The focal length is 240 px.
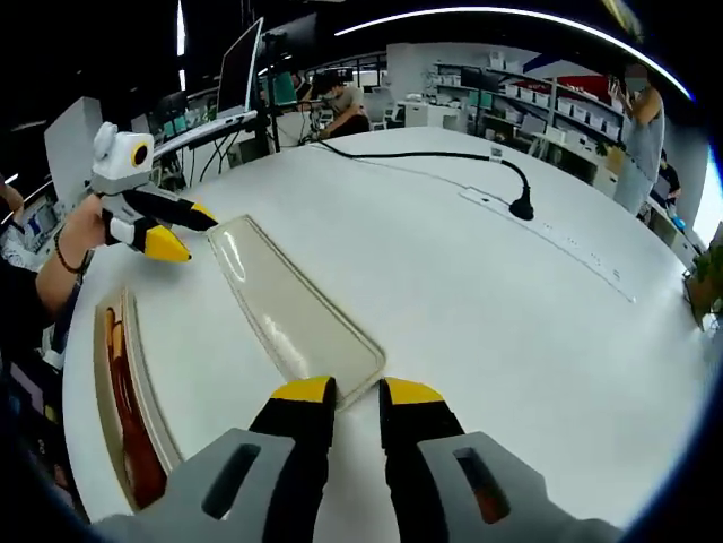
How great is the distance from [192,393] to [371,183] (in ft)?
1.057

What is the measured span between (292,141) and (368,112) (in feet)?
2.991

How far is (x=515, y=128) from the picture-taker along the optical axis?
305.3 centimetres

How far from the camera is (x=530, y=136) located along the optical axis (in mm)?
2916

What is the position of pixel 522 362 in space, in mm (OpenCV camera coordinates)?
(108, 59, 121)

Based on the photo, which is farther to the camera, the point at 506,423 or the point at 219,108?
the point at 219,108

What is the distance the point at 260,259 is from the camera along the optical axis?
206 mm

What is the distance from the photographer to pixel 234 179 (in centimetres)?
39.8

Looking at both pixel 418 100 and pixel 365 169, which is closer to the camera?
pixel 365 169

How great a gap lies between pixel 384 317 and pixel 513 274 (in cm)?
12.7

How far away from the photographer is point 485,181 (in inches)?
13.61

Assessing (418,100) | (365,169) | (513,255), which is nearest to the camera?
(513,255)

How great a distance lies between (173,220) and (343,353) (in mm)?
256

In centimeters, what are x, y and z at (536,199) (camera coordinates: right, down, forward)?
(29.9, -12.2, 30.5)

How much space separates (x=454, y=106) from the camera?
305.3cm

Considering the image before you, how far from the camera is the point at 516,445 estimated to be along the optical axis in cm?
8.3

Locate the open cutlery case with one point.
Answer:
[124,407]

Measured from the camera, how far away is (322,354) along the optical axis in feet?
0.449
